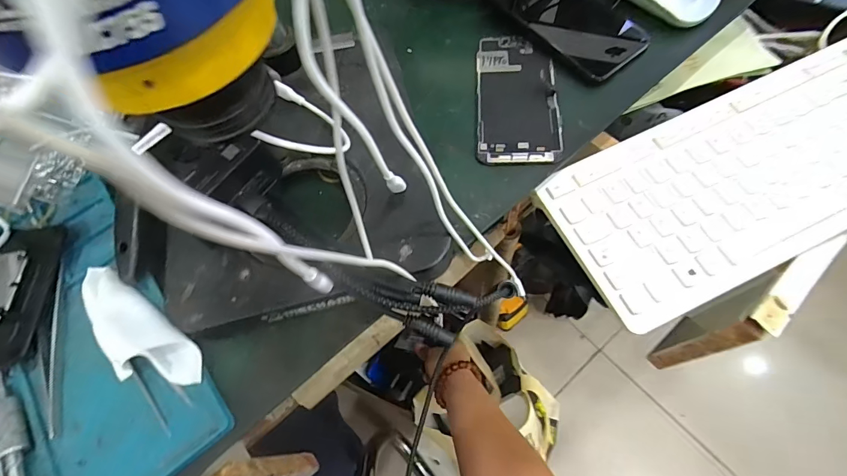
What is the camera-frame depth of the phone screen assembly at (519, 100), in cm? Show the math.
Opposite edges: (518, 36), (518, 164)
Actual size parallel to the image plane ≈ 10.8 cm
Apparent size = 164 - 36 = 128 px
Focal length ≈ 410 px
Depth = focal length · actual size / apparent size = 410 · 10.8 / 128 = 34.6 cm
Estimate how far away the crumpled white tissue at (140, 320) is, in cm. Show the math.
Opposite edges: (84, 278), (198, 384)
Actual size parallel to the image plane ≈ 10.5 cm
Apparent size = √((198 - 84)² + (384 - 278)²) = 156 px
Depth = focal length · actual size / apparent size = 410 · 10.5 / 156 = 27.6 cm
